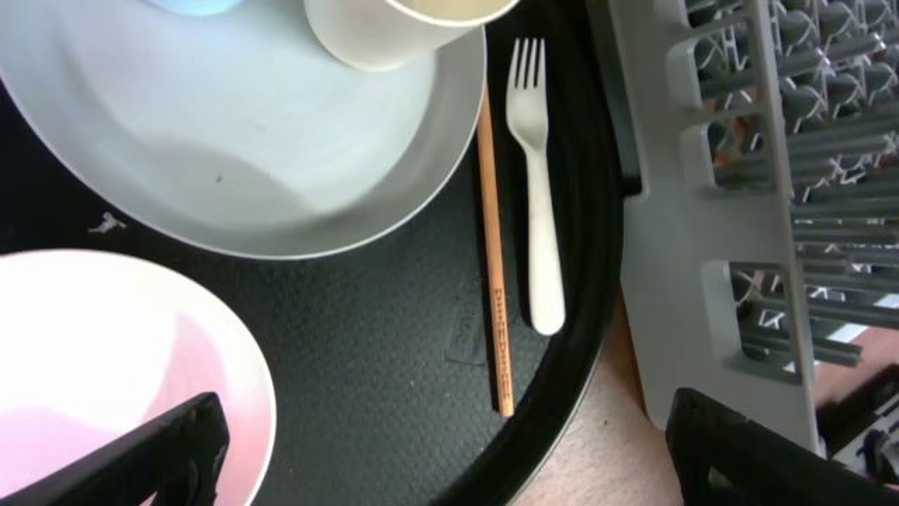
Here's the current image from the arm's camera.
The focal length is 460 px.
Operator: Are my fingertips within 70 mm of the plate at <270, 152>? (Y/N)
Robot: N
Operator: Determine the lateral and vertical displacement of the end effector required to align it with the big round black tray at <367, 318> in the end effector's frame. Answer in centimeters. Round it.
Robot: Move the gripper 4 cm left and 6 cm down.
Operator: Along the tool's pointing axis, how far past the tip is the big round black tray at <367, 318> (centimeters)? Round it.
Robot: 12 cm forward.
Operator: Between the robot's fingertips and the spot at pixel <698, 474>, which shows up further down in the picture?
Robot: In the picture, the spot at pixel <698, 474> appears further down.
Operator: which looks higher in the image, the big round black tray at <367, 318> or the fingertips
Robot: The big round black tray at <367, 318> is higher in the image.
